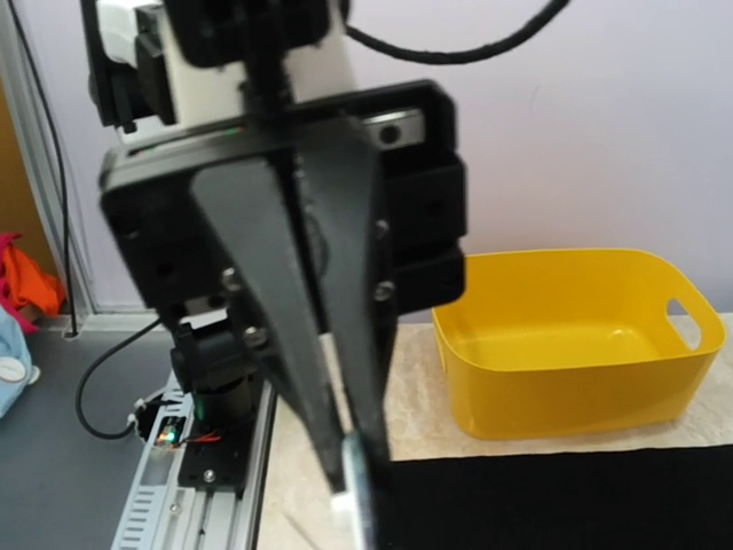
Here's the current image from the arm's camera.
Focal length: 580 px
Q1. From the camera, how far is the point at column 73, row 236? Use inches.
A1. 29.7 inches

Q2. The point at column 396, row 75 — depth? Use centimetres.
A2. 65.2 centimetres

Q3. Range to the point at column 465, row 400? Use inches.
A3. 22.8 inches

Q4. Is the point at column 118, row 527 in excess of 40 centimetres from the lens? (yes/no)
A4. yes

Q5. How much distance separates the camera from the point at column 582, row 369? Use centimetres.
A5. 52.6 centimetres

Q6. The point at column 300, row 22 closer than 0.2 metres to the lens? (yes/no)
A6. yes

